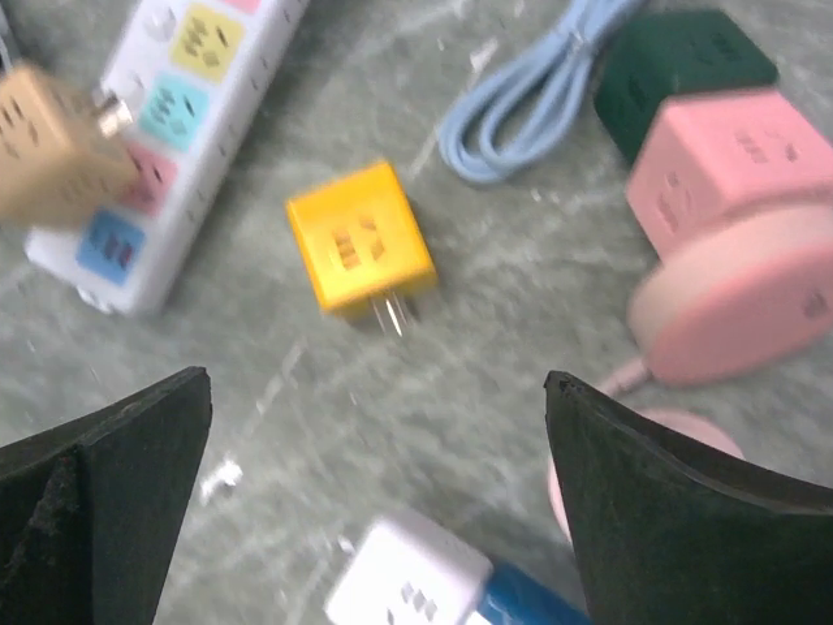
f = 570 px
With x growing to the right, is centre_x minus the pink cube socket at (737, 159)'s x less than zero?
yes
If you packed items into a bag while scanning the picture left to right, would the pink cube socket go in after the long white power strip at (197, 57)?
yes
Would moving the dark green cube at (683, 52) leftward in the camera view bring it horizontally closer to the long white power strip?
yes
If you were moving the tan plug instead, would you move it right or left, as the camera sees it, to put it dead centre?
right
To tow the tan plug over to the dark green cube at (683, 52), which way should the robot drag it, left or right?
right
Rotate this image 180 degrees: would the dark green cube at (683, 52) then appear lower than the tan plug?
yes
